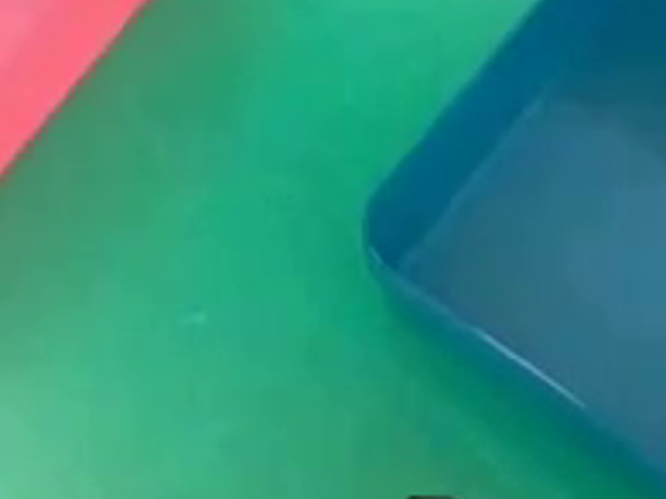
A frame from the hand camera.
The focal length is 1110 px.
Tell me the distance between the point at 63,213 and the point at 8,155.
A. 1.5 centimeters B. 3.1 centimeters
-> B
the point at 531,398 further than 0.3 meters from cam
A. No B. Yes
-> B
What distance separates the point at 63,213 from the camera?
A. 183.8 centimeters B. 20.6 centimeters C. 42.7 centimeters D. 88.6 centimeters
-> C
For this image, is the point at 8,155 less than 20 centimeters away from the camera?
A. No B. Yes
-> A
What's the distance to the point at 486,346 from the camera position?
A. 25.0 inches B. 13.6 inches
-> B
